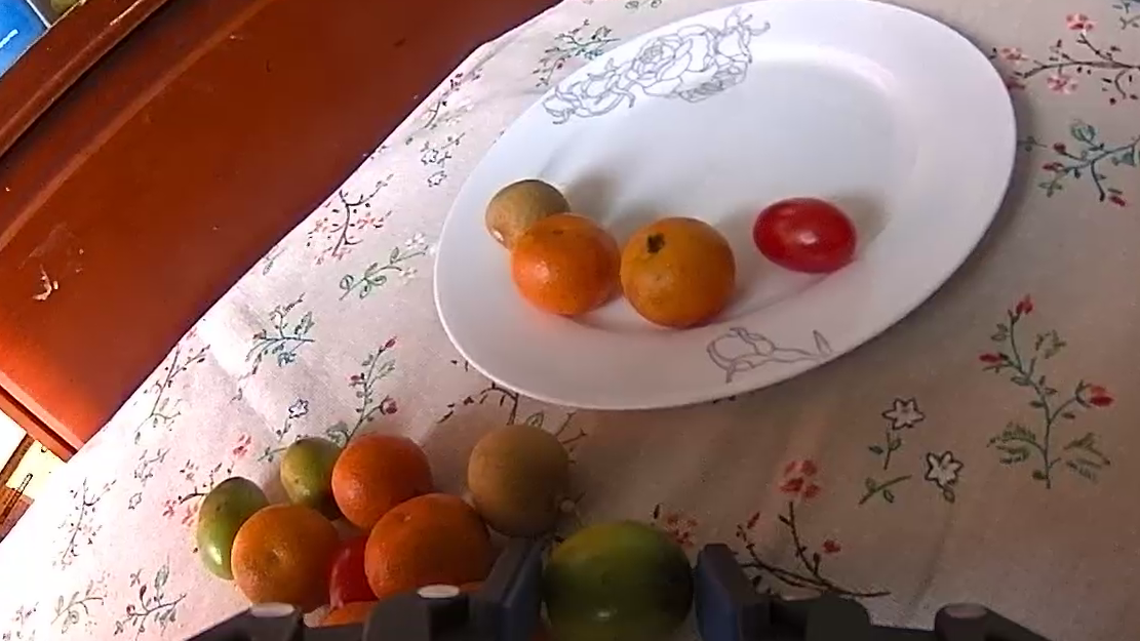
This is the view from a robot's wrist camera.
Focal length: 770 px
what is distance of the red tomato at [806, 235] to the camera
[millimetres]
I'd estimate 195 mm.
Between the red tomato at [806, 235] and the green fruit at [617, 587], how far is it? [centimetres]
Roughly 11.1 cm in a straight line.
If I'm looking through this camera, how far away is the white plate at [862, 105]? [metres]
About 0.242 m from the camera.
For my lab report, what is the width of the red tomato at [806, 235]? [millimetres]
Around 20 mm, I'd say.
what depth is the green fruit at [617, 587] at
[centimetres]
About 13.1 cm from the camera.
